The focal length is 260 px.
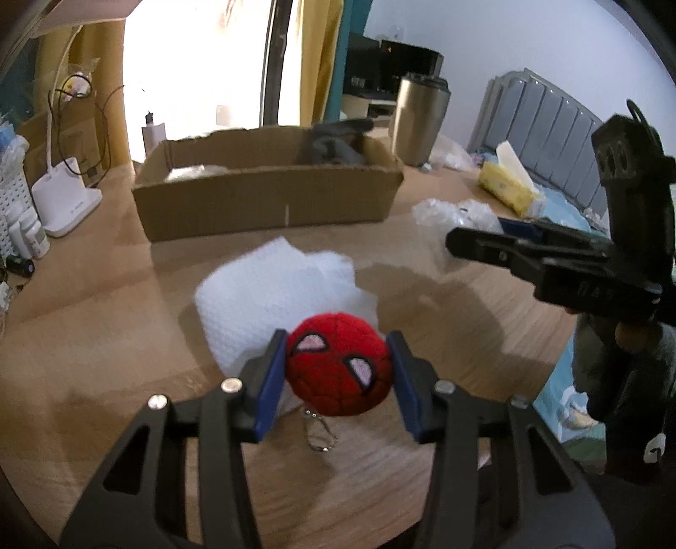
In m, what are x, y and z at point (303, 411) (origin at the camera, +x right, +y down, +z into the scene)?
(-0.019, 0.082, 0.138)

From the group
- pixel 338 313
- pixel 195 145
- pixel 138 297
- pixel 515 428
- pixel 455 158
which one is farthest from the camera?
pixel 455 158

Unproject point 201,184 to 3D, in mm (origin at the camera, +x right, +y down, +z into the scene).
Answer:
(-109, -72, 181)

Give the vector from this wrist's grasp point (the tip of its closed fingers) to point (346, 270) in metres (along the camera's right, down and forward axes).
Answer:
(0.007, -0.036, 0.046)

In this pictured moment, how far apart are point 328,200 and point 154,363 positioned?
201 millimetres

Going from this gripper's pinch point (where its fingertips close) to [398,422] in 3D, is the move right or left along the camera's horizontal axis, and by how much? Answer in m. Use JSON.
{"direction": "right", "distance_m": 0.039}

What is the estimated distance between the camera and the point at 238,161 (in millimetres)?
290

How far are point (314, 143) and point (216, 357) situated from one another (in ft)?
0.869

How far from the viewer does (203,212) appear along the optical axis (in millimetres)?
205

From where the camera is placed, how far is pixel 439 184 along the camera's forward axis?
387mm

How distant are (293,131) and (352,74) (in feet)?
5.005

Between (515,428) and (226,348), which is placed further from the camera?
(226,348)

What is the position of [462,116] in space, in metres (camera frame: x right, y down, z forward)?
(1.030, -1.274, 1.638)

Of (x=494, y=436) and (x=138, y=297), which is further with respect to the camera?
(x=138, y=297)

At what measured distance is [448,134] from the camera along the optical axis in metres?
1.788

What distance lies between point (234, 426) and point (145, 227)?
21.8cm

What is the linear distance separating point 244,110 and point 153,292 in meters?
1.524

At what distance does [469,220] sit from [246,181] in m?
0.172

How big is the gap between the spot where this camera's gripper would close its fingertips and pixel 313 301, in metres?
0.037

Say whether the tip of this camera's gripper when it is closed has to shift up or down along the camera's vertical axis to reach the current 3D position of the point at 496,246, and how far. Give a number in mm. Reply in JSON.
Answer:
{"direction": "up", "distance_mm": 49}

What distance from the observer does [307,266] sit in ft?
0.555

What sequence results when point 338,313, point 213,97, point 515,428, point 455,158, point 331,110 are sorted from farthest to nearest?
point 213,97 > point 331,110 > point 455,158 > point 338,313 > point 515,428

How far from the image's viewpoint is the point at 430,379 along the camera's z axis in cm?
8.3

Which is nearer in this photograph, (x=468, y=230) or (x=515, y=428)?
(x=515, y=428)

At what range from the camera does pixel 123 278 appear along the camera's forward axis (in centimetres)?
17.7

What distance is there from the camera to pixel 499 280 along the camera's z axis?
0.243 meters

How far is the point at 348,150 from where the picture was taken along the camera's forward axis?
0.282 meters
